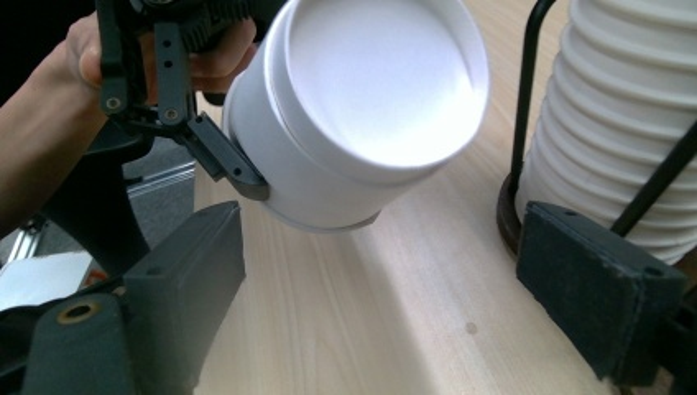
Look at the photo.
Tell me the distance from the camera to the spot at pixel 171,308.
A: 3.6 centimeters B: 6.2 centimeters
B: 6.2 centimeters
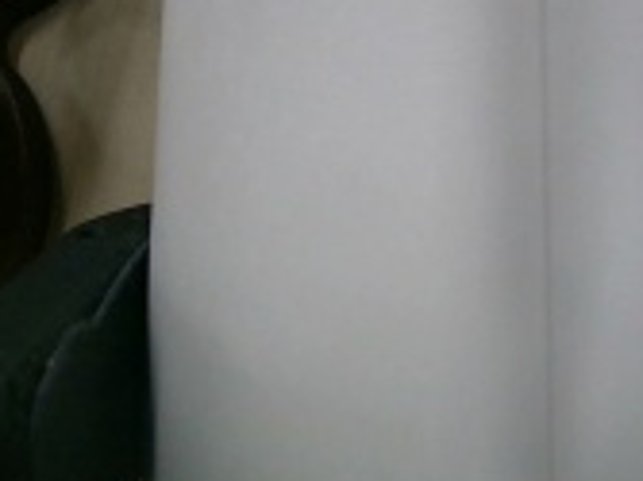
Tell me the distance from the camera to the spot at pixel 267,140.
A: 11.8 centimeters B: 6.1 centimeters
B: 6.1 centimeters
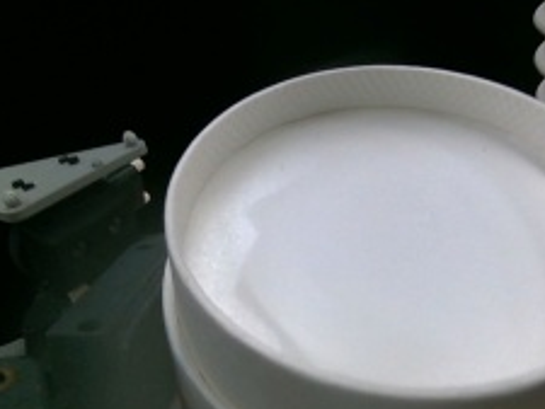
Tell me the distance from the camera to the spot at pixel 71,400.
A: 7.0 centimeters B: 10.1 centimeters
A: 7.0 centimeters
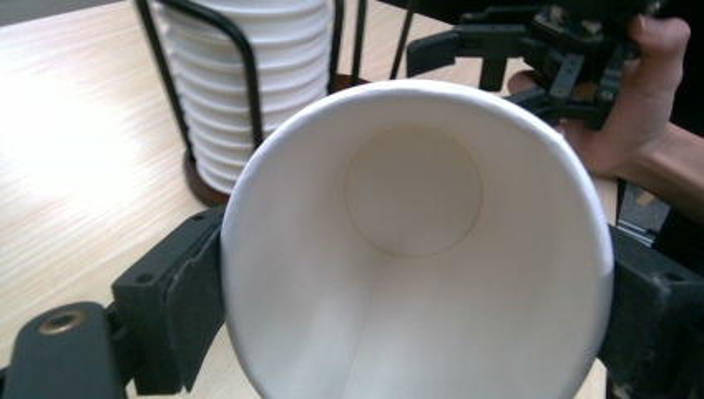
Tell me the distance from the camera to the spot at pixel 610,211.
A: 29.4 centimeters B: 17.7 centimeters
A: 29.4 centimeters
